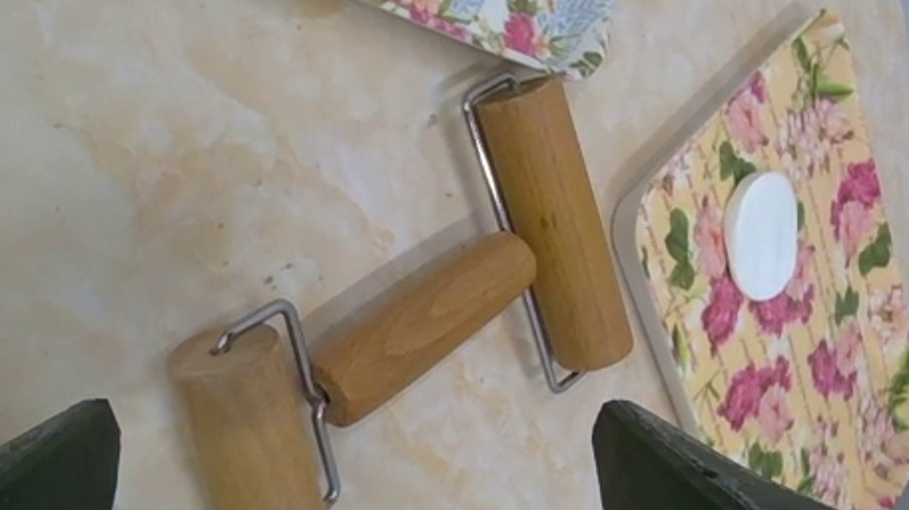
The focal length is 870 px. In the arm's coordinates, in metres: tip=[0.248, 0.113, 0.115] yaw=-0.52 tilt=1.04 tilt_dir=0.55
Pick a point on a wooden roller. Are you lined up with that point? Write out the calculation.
Wooden roller: at (529, 132)
Spot straight below the gripper: (115, 375)
Gap right in the picture ≈ 0.131 m
Gap up in the picture ≈ 0.076 m
Picture right, in the arm's axes = (cos(yaw), sin(yaw)) = (cos(-0.52), sin(-0.52)) = (0.868, -0.497)
Picture up, in the arm's axes = (-sin(yaw), cos(yaw)) = (0.497, 0.868)
Move = gap right × picture right + gap up × picture up = 0.131 × (0.868, -0.497) + 0.076 × (0.497, 0.868) = (0.151, 0.001) m
New position = tip + move = (0.248, 0.113) + (0.151, 0.001) = (0.399, 0.114) m
Distance to move = √(0.151² + 0.001²) = 0.151 m
Lined up (within 0.02 m)? 0.151 ≥ 0.02, so no
